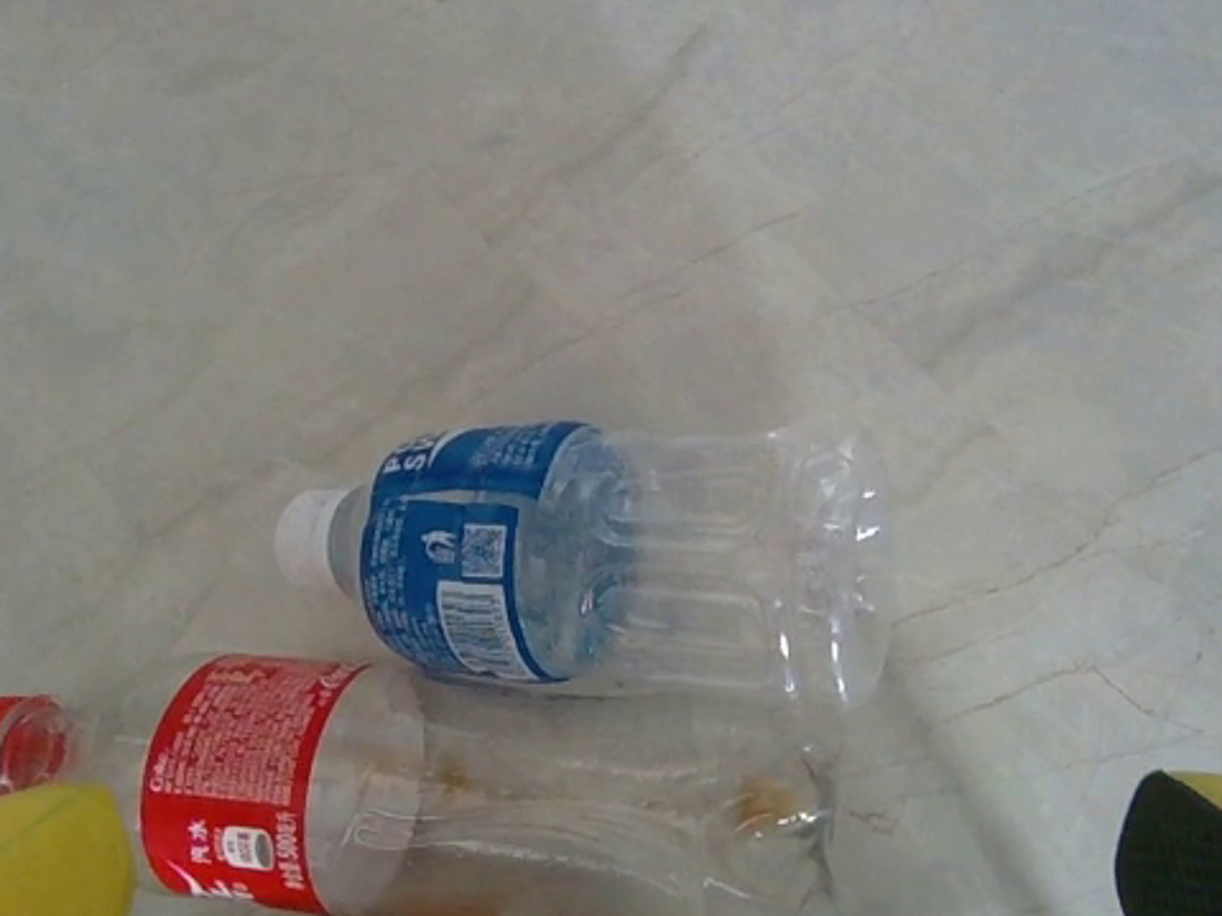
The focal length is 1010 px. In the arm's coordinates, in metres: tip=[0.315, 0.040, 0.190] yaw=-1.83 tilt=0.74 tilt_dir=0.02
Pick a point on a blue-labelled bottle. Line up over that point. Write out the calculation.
Blue-labelled bottle: pixel (572, 557)
Where the gripper would land: (773, 756)
Error right in the picture ~ -0.040 m
Error up in the picture ~ 0.042 m
Picture right, in the arm's axes = (cos(yaw), sin(yaw)) = (cos(-1.83), sin(-1.83)) = (-0.256, -0.967)
Picture up, in the arm's axes = (-sin(yaw), cos(yaw)) = (0.967, -0.256)
Move = error right * picture right + error up * picture up = -0.040 * (-0.256, -0.967) + 0.042 * (0.967, -0.256) = (0.051, 0.028) m
Target = tip + move = (0.315, 0.040) + (0.051, 0.028) = (0.366, 0.068) m
Distance to move = sqrt(0.051**2 + 0.028**2) = 0.058 m
Lined up before moving (within 0.02 m)? 0.058 >= 0.02, so no
